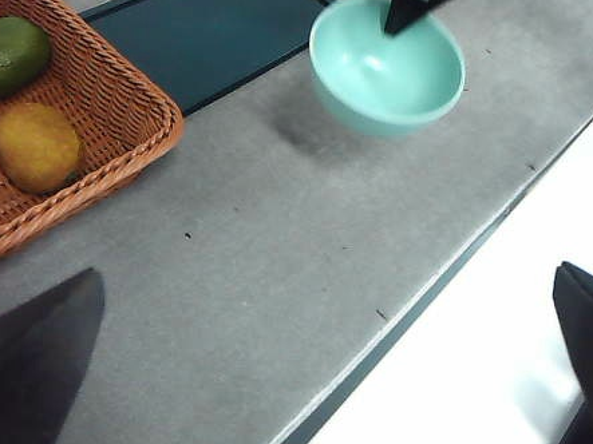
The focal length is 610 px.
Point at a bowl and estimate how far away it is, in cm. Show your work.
Location: (384, 84)
Edge pixels: (309, 44), (459, 94)
Size in pixels = √((459 − 309)² + (94 − 44)²) = 158 px
Physical size ≈ 12.9 cm
Distance = focal length × physical size ÷ size in pixels = 610 × 12.9 ÷ 158 = 49.8 cm
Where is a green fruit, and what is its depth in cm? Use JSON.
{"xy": [4, 54], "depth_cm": 47.9}
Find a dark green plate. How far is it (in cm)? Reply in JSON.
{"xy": [206, 28], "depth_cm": 61.8}
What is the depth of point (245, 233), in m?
0.476
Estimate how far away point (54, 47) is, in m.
0.522
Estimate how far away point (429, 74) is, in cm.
53.1
